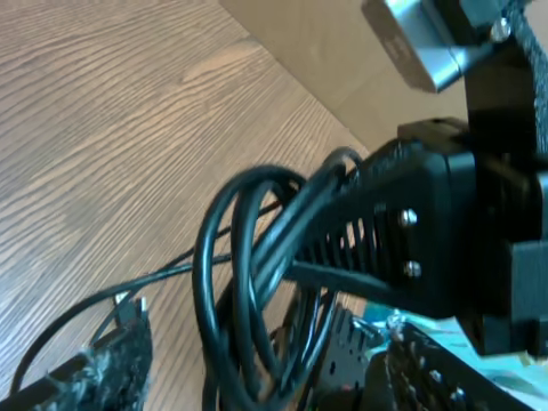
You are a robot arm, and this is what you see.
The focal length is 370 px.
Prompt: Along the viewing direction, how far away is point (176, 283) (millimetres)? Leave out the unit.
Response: 399

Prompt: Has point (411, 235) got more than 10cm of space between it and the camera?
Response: Yes.

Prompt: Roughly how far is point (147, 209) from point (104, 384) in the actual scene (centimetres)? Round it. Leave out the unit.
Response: 37

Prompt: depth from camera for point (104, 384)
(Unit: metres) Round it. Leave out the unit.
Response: 0.07

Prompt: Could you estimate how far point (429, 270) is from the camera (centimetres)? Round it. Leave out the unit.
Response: 14

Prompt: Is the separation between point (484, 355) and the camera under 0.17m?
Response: Yes.

